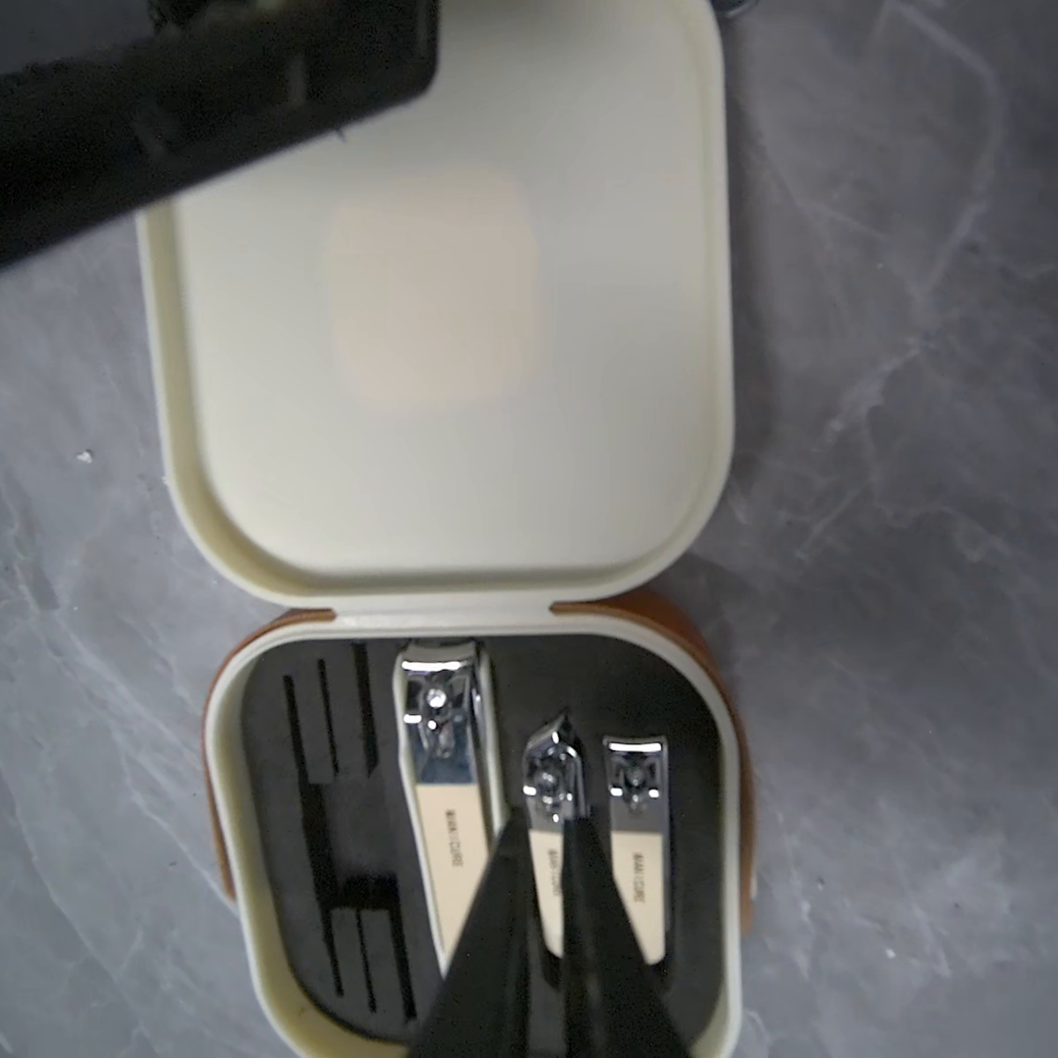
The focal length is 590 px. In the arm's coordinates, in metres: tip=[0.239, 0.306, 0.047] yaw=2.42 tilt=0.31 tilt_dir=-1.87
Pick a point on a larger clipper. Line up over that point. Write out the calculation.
Larger clipper: at (446, 786)
Going straight down, the gripper lands at: (535, 777)
Gap right in the picture ≈ -0.018 m
Gap up in the picture ≈ -0.004 m
Picture right, in the arm's axes = (cos(yaw), sin(yaw)) = (cos(2.42), sin(2.42)) = (-0.751, 0.661)
Picture up, in the arm's axes = (-sin(yaw), cos(yaw)) = (-0.661, -0.751)
Move = gap right × picture right + gap up × picture up = -0.018 × (-0.751, 0.661) + (-0.004) × (-0.661, -0.751) = (0.016, -0.009) m
Target = tip + move = (0.239, 0.306) + (0.016, -0.009) = (0.255, 0.297) m
Length of the move = √(0.016² + (-0.009)²) = 0.018 m
Lined up already (within 0.02 m)? 0.018 < 0.02, so yes
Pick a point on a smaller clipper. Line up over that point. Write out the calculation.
Smaller clipper: at (636, 826)
Going straight down, the gripper lands at: (535, 777)
Gap right in the picture ≈ 0.020 m
Gap up in the picture ≈ -0.008 m
Picture right, in the arm's axes = (cos(yaw), sin(yaw)) = (cos(2.42), sin(2.42)) = (-0.751, 0.661)
Picture up, in the arm's axes = (-sin(yaw), cos(yaw)) = (-0.661, -0.751)
Move = gap right × picture right + gap up × picture up = 0.020 × (-0.751, 0.661) + (-0.008) × (-0.661, -0.751) = (-0.010, 0.019) m
Target = tip + move = (0.239, 0.306) + (-0.010, 0.019) = (0.229, 0.325) m
Length of the move = √((-0.010)² + 0.019²) = 0.021 m
Lined up already (within 0.02 m)? 0.021 ≥ 0.02, so no
